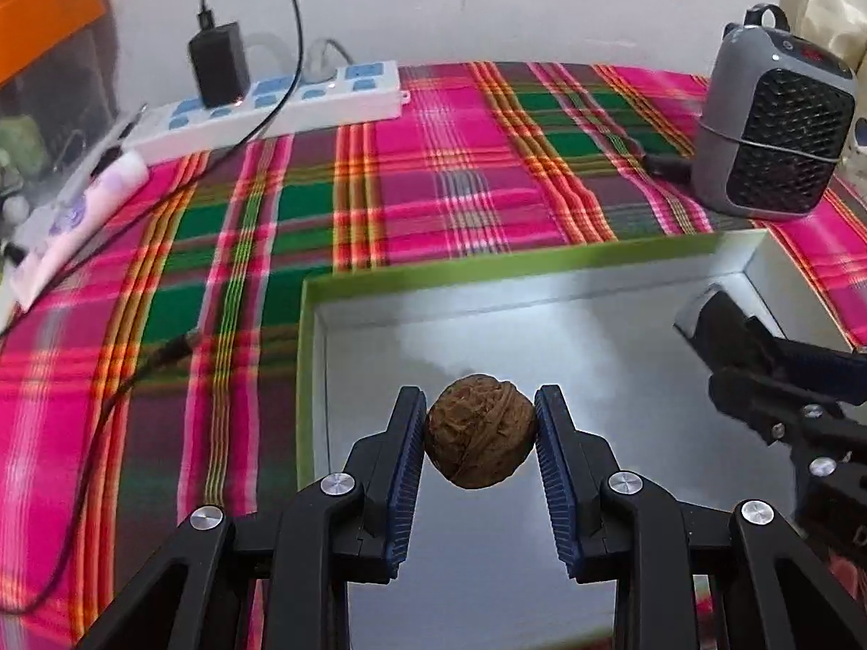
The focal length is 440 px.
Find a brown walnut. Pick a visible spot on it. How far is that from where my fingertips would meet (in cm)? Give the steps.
Where the fingertips would meet: pixel (477, 401), depth ≈ 13.1 cm
Brown walnut: pixel (481, 432), depth ≈ 10.1 cm
Ahead = object depth - fingertip depth = 10.1 - 13.1 = -3.0 cm
Right of the fingertips ≈ 0.1 cm
Down from the fingertips ≈ 0.0 cm
Distance = √(ahead² + right² + down²) = √((-3.0)² + 0.1² + 0.0²) = 3.0 cm
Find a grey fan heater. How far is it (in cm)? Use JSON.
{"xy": [774, 130], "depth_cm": 21.0}
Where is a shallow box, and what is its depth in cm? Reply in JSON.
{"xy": [551, 273], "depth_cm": 19.4}
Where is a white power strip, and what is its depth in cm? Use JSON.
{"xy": [293, 109], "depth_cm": 30.1}
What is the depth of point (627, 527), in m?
0.068
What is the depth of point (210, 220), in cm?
24.2
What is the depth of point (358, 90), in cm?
30.9
